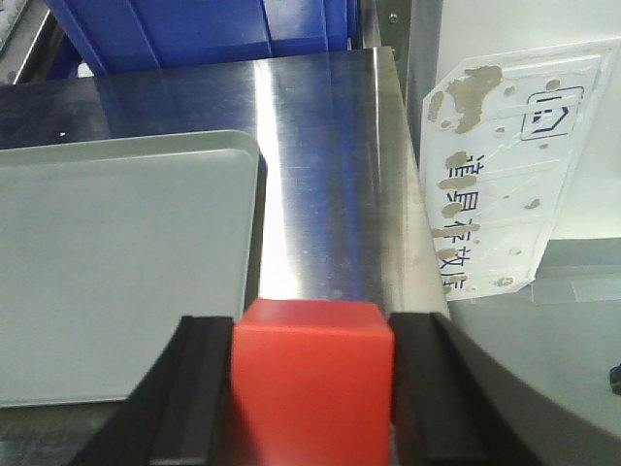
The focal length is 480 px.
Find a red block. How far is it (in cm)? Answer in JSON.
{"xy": [312, 375], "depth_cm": 9.5}
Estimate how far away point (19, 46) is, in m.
0.65
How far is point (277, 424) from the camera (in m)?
0.10
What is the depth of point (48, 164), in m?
0.46
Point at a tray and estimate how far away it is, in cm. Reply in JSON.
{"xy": [116, 263], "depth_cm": 36.4}
